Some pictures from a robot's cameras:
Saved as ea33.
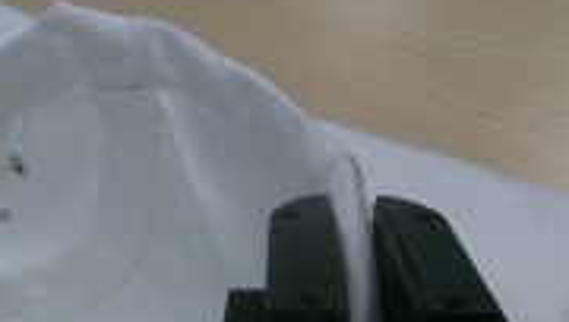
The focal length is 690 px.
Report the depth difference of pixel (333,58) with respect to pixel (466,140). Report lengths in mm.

58 millimetres

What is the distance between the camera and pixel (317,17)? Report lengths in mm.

363 millimetres

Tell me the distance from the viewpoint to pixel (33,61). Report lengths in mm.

181 millimetres

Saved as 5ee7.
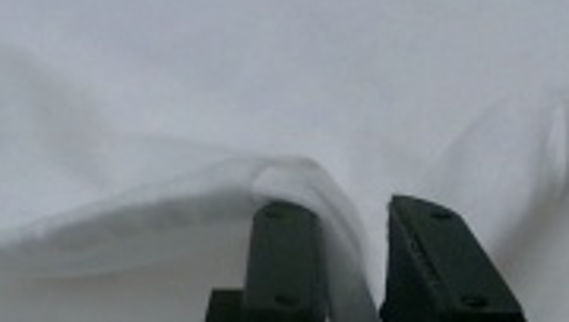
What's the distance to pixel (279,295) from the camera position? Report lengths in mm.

78 millimetres

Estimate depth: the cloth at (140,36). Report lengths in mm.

237 millimetres

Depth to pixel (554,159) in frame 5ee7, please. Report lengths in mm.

178 millimetres

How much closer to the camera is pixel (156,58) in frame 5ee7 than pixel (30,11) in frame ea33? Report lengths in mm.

159 millimetres

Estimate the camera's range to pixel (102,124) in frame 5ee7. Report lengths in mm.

201 millimetres

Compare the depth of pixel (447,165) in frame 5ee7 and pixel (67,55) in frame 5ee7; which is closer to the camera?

pixel (447,165) in frame 5ee7

